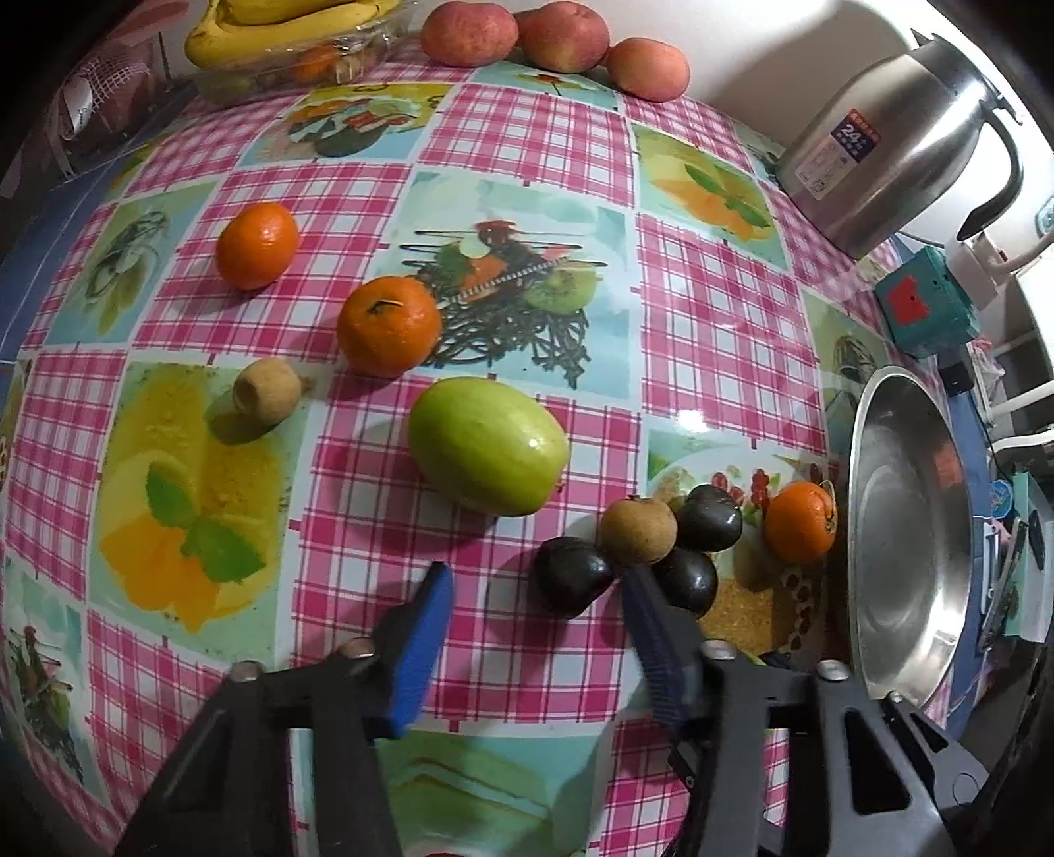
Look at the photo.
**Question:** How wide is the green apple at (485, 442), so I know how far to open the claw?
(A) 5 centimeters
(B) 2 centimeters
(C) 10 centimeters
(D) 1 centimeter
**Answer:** (A) 5 centimeters

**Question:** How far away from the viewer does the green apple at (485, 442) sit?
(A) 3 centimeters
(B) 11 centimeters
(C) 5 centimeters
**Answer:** (B) 11 centimeters

